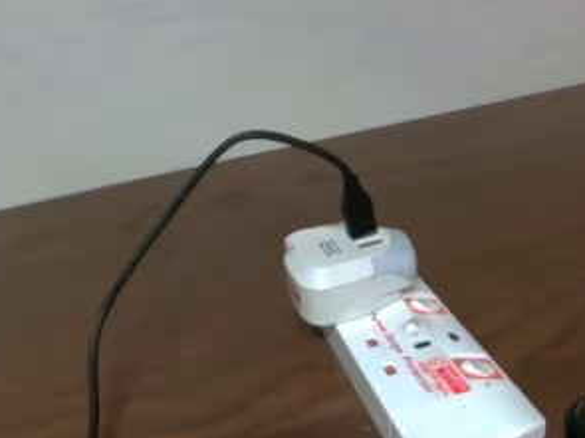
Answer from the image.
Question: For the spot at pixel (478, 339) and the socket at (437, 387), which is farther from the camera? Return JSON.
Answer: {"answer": "spot at pixel (478, 339)"}

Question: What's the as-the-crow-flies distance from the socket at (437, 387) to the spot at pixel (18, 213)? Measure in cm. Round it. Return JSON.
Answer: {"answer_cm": 43}

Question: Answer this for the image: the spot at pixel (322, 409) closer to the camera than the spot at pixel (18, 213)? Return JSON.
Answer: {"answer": true}

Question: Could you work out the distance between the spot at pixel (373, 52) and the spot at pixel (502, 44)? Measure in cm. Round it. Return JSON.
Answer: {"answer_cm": 13}

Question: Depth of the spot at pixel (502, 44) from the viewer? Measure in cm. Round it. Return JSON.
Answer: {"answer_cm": 66}

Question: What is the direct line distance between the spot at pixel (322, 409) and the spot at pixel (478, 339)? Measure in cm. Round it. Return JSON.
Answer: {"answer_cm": 10}

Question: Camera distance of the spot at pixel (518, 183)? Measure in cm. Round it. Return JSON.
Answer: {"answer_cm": 53}

